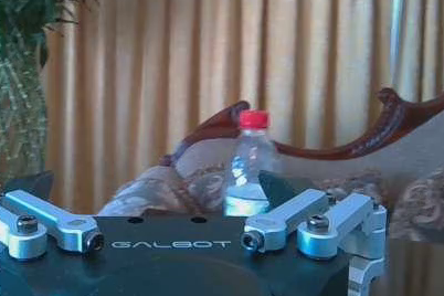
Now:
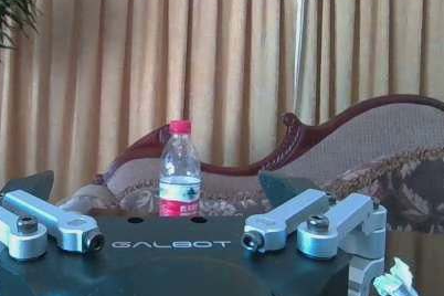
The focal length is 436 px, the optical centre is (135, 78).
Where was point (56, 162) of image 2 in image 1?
[124, 141]
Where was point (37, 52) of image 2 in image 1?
[101, 26]
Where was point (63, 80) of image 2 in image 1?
[129, 54]
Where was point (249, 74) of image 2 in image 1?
[335, 43]
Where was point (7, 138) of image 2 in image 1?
[73, 115]
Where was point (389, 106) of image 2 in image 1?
out of view
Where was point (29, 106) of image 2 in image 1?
[95, 82]
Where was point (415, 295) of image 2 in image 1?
out of view
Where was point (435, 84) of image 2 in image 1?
out of view
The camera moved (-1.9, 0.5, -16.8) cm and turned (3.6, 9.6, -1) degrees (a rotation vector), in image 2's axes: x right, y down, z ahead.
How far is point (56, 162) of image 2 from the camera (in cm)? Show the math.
In image 1: (124, 141)
Lens distortion: small
Corrected for the turn = (124, 141) rotated by (-3.6, -9.6, 1) degrees = (48, 170)
Shift in x = 48 − 56 = -8 px, too small to triangulate
Estimated depth ≈ 269.9 cm
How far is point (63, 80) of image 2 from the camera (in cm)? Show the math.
In image 1: (129, 54)
Lens distortion: small
Corrected for the turn = (129, 54) rotated by (-3.6, -9.6, 1) degrees = (55, 81)
Shift in x = 55 − 63 = -8 px, too small to triangulate
Estimated depth ≈ 269.8 cm
